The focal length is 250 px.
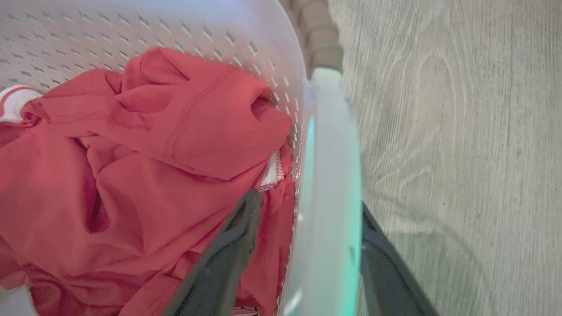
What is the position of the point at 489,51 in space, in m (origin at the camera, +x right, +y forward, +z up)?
(0.202, 0.222, 0.103)

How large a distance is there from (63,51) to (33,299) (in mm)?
176

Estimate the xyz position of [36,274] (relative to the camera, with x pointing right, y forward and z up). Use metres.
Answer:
(-0.171, 0.175, -0.081)

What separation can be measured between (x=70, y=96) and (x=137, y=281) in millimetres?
138

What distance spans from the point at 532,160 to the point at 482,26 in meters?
0.137

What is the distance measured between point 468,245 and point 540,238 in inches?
2.53

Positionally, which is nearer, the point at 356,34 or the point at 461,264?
the point at 461,264

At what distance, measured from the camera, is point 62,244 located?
16.7 centimetres

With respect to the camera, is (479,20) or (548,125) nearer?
(548,125)

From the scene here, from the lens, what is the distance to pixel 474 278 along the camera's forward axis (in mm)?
194

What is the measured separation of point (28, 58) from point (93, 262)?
6.35 inches

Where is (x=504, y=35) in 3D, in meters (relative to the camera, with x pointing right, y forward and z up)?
(0.219, 0.223, 0.121)

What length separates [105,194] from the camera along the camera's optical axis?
0.165m

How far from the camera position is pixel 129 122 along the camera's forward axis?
170 mm

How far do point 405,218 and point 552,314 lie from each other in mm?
144

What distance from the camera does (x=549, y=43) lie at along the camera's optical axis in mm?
216

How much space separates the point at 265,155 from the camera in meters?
0.162

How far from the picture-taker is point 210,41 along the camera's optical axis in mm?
147

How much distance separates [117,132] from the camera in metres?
0.168

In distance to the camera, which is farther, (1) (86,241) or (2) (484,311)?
(2) (484,311)

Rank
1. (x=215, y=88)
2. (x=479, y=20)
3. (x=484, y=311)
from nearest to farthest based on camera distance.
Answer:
(x=215, y=88) < (x=484, y=311) < (x=479, y=20)

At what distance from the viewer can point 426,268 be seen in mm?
201

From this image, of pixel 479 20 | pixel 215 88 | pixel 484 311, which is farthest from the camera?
pixel 479 20
